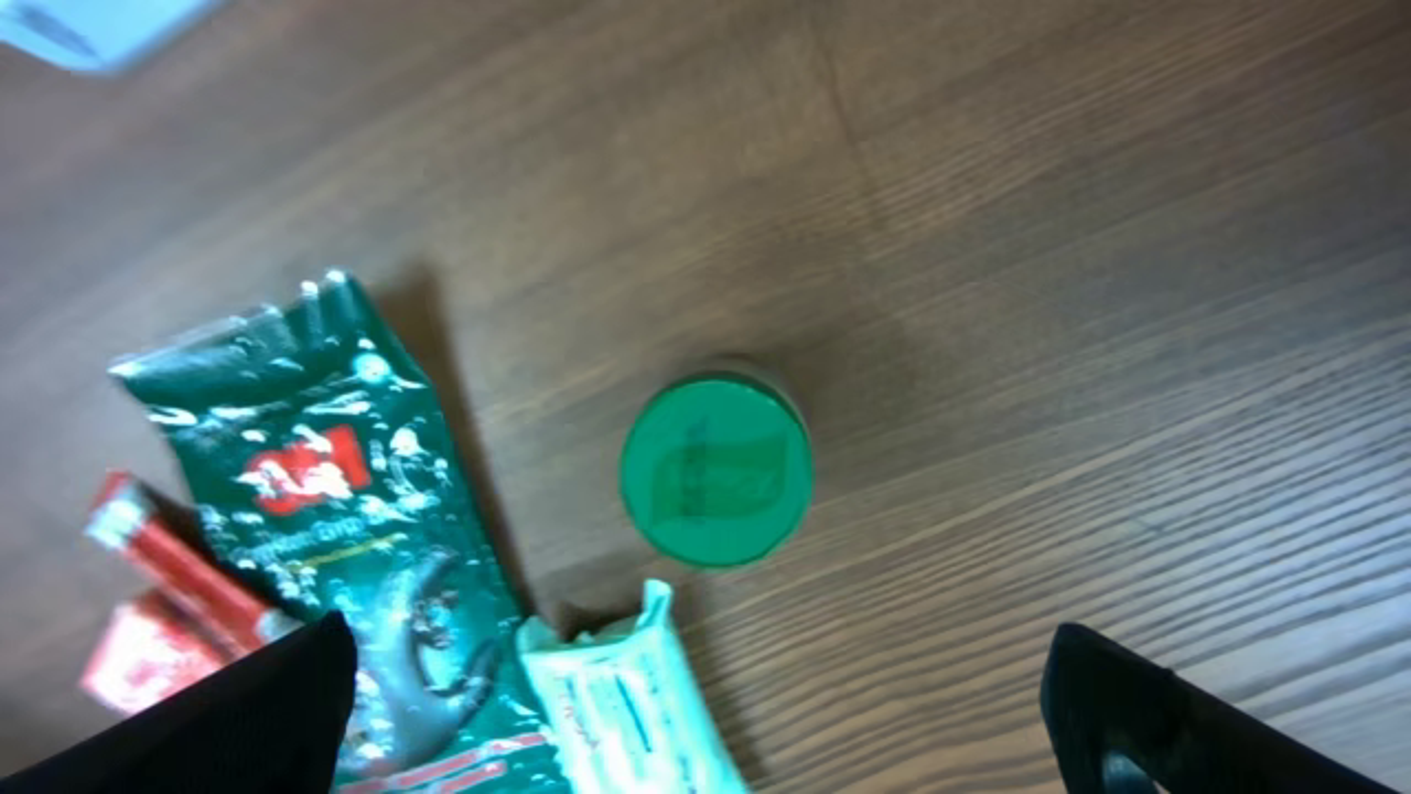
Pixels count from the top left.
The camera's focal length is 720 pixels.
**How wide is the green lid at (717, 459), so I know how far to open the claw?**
0.064 metres

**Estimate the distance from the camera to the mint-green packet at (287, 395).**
0.325 metres

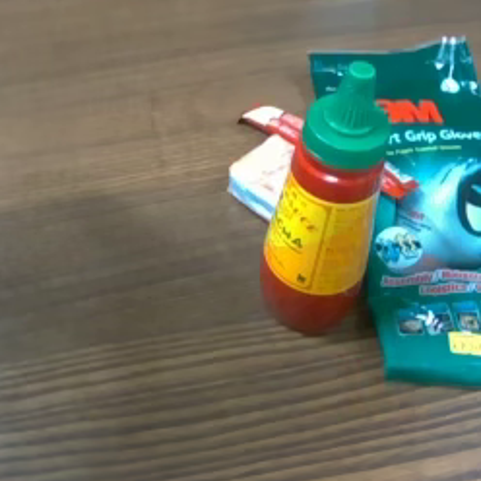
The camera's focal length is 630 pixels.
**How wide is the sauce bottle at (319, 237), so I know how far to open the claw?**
0.047 metres

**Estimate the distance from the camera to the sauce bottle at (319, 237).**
0.322 metres

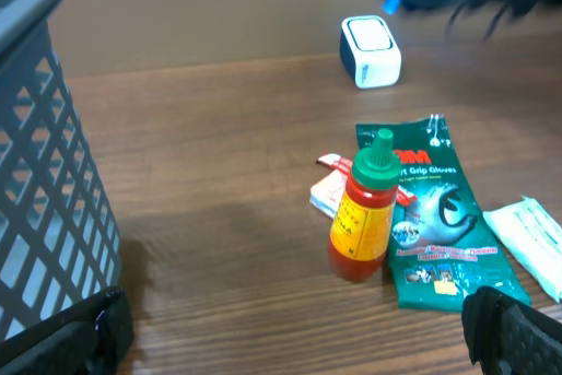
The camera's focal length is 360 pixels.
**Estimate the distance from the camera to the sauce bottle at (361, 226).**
0.322 metres

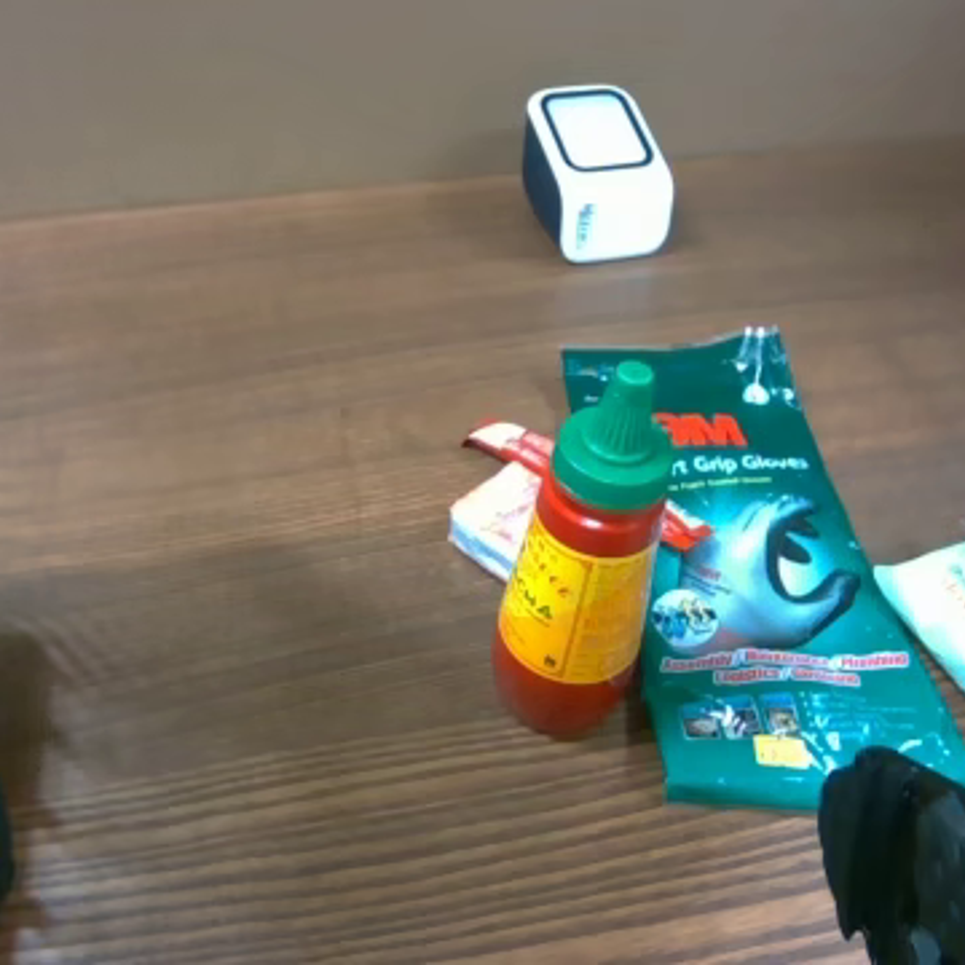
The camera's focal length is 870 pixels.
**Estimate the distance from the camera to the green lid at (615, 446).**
0.286 metres

